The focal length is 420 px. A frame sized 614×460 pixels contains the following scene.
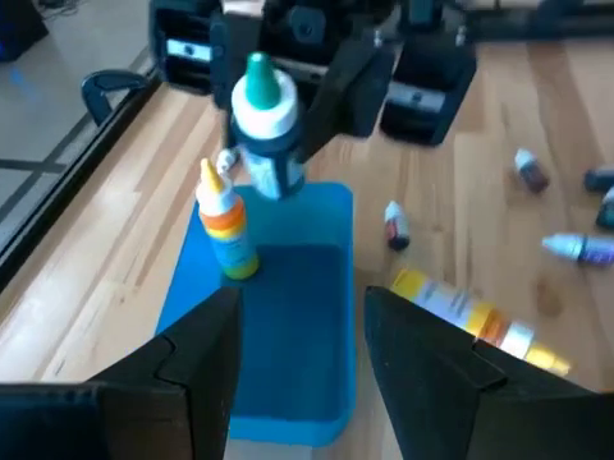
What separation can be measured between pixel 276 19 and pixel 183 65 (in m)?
0.07

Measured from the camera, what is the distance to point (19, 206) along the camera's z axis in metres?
1.77

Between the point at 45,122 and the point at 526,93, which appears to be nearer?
the point at 526,93

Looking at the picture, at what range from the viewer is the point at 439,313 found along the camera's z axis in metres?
0.30

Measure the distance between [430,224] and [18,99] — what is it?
115.97 inches

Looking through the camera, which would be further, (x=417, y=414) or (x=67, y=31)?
(x=67, y=31)

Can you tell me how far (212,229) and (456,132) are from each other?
29.7cm

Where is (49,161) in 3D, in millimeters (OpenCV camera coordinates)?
(-1297, -345, 1977)

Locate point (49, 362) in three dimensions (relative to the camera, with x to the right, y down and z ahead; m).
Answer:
(-0.212, 0.109, 0.321)

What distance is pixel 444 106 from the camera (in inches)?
9.47

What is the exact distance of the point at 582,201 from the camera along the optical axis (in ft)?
1.25

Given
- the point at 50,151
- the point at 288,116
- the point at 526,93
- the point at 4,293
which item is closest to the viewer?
the point at 288,116

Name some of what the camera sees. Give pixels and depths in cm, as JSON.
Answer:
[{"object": "green bottle", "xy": [265, 118], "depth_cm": 17.9}]

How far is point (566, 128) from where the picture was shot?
44.8 centimetres

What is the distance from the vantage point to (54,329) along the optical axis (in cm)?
34.1

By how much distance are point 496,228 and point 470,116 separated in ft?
0.54

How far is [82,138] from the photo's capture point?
82.07 inches

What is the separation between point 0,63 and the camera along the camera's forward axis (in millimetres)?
2829
